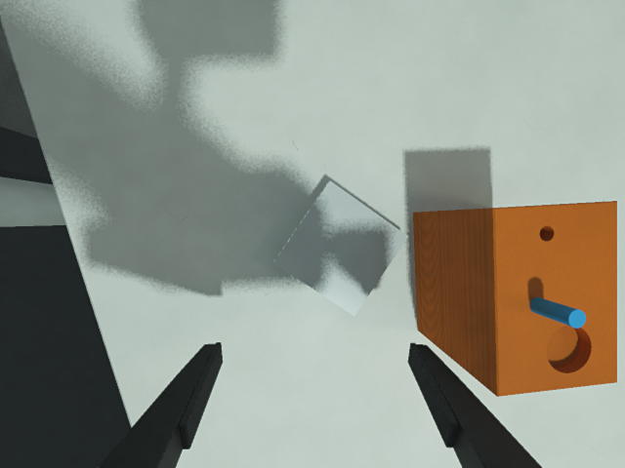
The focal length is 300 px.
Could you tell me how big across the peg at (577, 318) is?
0.6 cm
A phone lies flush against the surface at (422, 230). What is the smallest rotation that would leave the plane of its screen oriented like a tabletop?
90°
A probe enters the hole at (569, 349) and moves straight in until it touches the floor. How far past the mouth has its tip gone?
0.5 cm
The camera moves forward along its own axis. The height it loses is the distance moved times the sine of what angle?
84°
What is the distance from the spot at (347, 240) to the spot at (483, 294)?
6.7 cm
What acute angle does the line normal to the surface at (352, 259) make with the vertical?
0°
